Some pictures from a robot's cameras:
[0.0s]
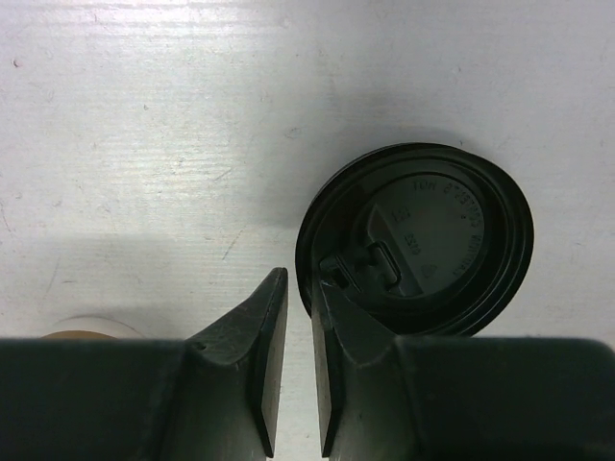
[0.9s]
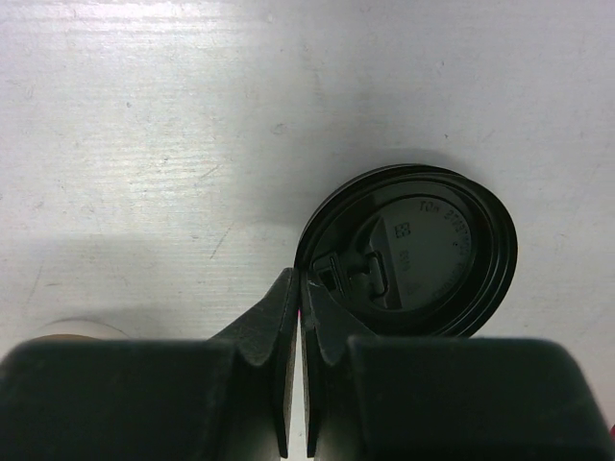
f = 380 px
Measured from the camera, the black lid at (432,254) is 17.0 cm away.
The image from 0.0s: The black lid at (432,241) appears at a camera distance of 16.2 cm.
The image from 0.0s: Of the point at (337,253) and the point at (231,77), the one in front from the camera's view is the point at (231,77).
